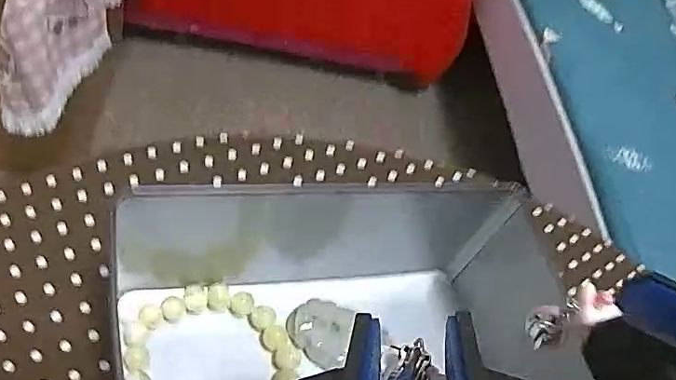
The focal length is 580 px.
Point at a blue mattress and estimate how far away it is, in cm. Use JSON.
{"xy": [648, 141], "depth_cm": 99.2}
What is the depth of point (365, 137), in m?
1.32
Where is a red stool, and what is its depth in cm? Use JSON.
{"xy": [304, 1], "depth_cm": 118.5}
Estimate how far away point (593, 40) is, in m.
1.14
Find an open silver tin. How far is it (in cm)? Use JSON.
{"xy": [276, 234], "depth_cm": 18.8}
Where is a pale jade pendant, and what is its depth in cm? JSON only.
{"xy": [317, 332], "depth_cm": 21.1}
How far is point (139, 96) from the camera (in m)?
1.13
